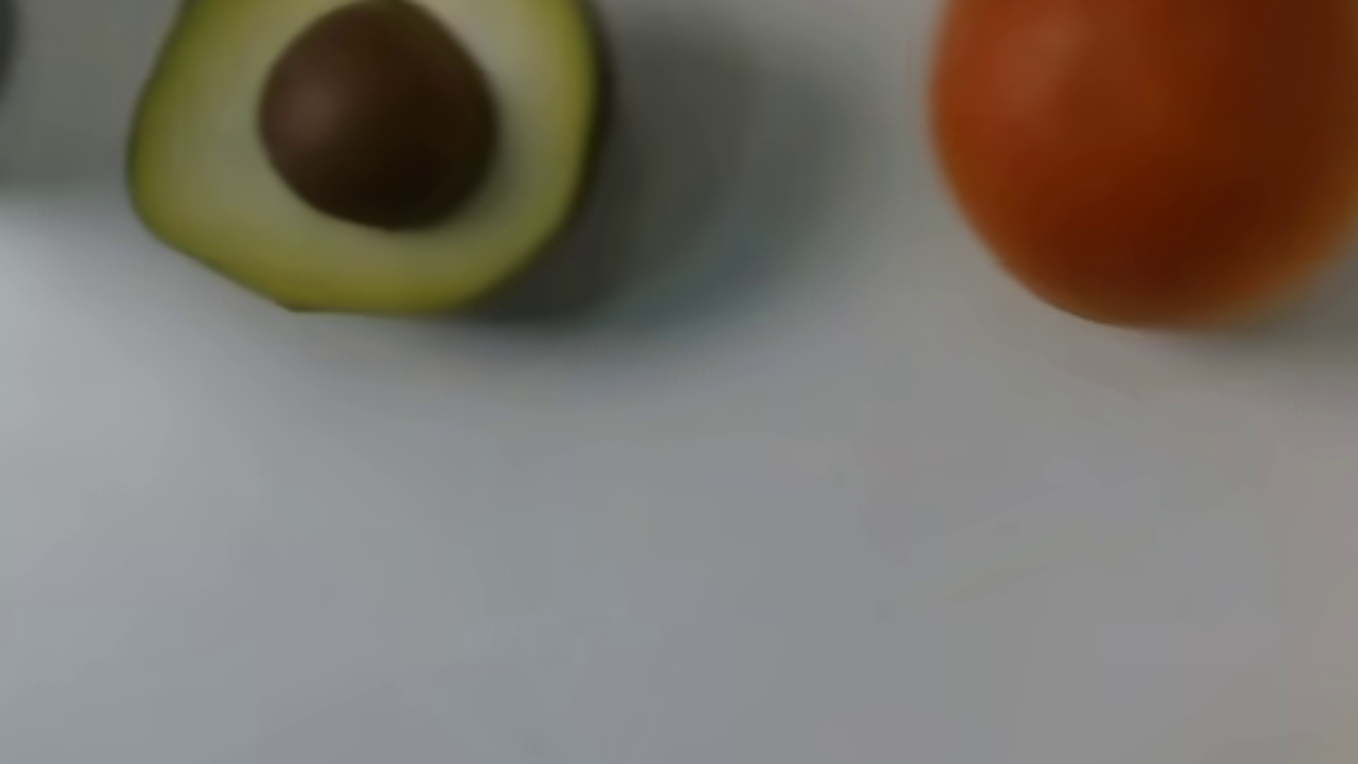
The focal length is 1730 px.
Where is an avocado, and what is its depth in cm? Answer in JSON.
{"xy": [373, 103], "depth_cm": 27.4}
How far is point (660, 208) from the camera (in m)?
0.316
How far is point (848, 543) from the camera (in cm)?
31.0
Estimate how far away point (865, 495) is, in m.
0.309
